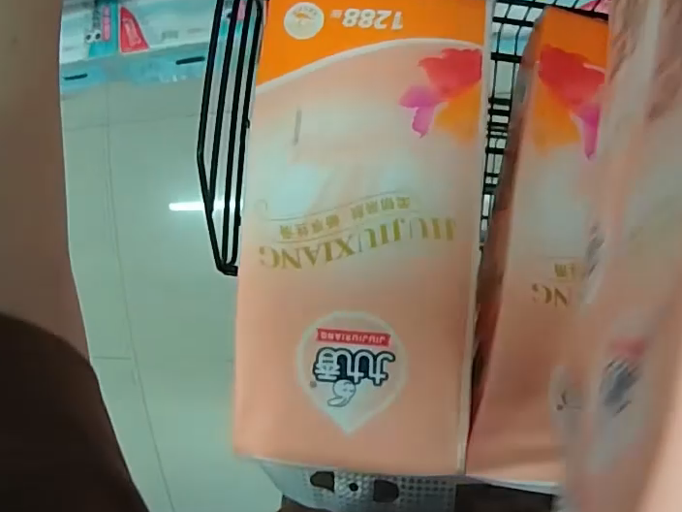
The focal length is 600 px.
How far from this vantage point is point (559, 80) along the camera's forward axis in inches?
14.09

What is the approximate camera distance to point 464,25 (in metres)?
0.370

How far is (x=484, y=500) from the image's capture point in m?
0.417

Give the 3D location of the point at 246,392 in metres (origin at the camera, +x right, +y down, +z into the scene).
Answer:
(-0.063, 0.088, 0.377)

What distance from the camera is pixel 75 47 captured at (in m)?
1.209

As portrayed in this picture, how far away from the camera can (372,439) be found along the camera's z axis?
367mm

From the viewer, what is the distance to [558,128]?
35.7 centimetres

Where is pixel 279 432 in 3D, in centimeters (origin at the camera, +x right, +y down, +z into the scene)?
(-4.3, 11.5, 37.7)

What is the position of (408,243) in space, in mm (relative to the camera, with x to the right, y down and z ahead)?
(41, -8, 362)

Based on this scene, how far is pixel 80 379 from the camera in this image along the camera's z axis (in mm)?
149

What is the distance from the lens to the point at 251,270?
1.220ft

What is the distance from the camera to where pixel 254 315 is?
1.223 feet
